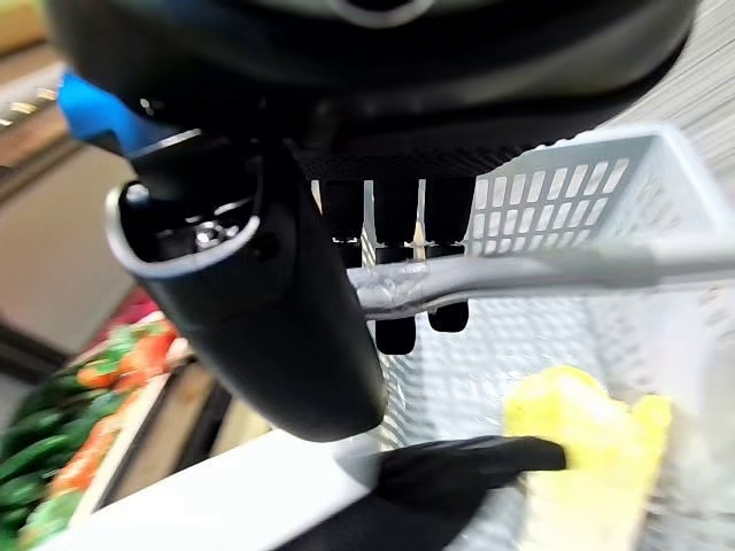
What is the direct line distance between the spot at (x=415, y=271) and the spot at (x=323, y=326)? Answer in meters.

approximately 0.040 m

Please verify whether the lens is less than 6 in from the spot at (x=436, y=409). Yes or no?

no

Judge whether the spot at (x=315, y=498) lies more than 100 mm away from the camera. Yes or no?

yes

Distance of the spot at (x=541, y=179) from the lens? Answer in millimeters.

approximately 296 mm

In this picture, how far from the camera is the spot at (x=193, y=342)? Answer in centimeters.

approximately 6.2 cm

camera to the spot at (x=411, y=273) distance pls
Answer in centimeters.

approximately 9.6 cm

